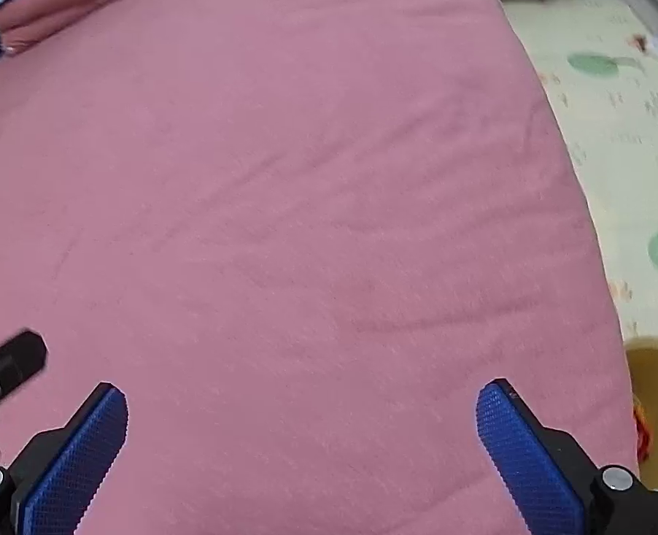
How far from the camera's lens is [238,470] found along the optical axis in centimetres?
44.3

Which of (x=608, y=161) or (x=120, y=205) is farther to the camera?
(x=608, y=161)

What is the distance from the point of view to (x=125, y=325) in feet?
1.868

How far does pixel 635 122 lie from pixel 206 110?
1249 mm

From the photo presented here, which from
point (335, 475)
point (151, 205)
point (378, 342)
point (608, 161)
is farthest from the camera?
point (608, 161)

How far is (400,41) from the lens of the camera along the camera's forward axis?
0.712 m

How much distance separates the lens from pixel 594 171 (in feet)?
3.506

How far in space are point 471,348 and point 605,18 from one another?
172.1 cm

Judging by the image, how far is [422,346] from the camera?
0.465m

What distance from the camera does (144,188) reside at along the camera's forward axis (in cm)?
69.0

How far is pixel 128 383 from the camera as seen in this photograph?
525 mm

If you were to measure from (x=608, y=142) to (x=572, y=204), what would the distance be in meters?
0.834

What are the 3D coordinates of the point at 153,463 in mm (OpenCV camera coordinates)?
(-206, 235, 468)

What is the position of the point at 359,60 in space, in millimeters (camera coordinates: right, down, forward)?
(56, -356, 711)

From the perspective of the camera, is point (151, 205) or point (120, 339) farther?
point (151, 205)

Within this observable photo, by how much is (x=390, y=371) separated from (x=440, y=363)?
0.173ft

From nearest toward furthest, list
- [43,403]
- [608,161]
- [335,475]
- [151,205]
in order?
[335,475]
[43,403]
[151,205]
[608,161]

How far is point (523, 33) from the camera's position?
1381mm

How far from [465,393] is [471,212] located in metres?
0.220

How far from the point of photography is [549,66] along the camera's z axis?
4.196 feet

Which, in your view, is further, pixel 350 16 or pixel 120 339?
pixel 350 16

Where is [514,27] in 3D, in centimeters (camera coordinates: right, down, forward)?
(71.4, -89.5, 140.7)

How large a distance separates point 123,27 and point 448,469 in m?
1.332
